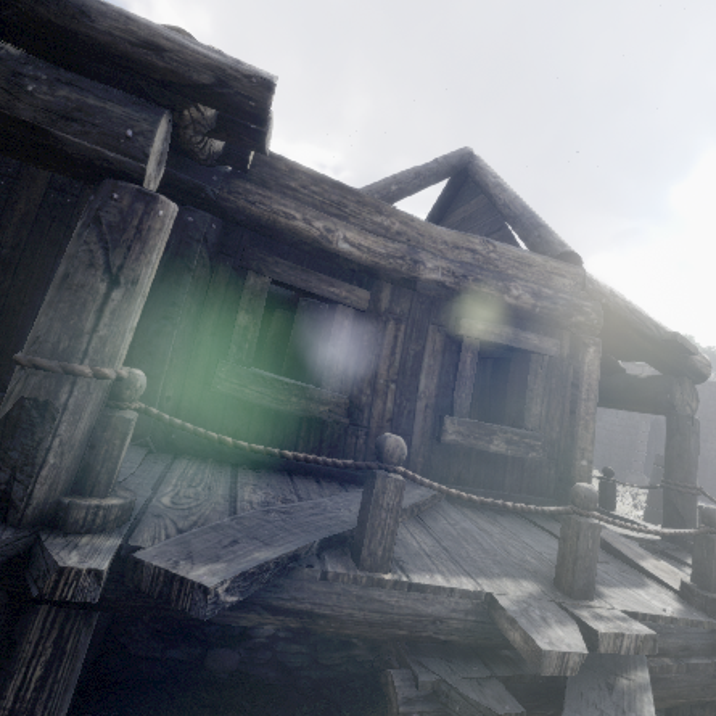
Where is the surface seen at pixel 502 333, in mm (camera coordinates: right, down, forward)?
(1686, -284, 5758)

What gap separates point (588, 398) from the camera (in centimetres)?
601

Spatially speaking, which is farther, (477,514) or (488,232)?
(488,232)

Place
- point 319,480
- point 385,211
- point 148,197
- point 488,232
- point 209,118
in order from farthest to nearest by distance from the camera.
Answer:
point 488,232, point 385,211, point 319,480, point 209,118, point 148,197

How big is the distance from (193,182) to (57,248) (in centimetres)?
130

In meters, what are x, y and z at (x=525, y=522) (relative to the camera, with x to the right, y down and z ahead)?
(1.84, 1.78, 5.53)

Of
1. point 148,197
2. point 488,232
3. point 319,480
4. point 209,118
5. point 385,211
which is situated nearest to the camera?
point 148,197

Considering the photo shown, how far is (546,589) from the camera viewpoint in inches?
138

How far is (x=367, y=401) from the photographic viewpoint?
5510 mm

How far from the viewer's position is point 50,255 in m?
4.81

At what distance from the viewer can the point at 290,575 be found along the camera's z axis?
2.92m

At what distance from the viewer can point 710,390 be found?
28.6 metres

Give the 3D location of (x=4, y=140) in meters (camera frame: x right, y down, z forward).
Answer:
(-1.80, -1.13, 2.84)

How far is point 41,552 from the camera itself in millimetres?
2518

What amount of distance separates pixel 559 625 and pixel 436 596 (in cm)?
73

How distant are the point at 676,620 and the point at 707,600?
53cm

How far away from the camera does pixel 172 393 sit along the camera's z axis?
195 inches

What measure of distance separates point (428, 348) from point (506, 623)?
3154 millimetres

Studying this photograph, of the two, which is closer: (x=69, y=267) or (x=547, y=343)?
(x=69, y=267)

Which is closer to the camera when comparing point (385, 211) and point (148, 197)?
point (148, 197)

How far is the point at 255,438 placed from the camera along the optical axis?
5.22 m

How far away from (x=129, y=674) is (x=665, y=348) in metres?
6.94

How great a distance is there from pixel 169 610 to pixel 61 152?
7.96 ft
